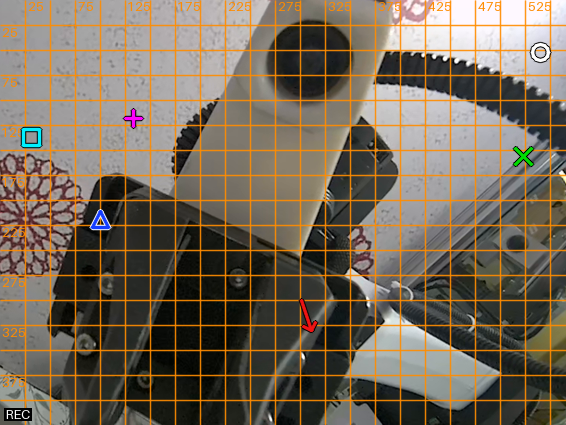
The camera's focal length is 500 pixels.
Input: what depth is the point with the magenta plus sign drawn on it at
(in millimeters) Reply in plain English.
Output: That's 614 millimeters.
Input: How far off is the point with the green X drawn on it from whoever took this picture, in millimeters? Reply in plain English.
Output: 861 millimeters or so.
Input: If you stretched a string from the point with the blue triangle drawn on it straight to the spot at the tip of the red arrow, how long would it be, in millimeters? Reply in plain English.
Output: Best guess: 82 millimeters.
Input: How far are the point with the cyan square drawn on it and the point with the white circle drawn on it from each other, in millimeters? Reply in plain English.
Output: Close to 671 millimeters.
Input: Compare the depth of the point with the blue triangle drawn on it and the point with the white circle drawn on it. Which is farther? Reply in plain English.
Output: The point with the white circle drawn on it is the more distant one.
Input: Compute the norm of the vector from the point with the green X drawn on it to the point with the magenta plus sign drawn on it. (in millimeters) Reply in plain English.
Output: Straight line: 566 millimeters.
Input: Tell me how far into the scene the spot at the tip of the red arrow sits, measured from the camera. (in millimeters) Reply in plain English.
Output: 154 millimeters or so.
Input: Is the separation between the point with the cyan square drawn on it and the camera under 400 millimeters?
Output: No.
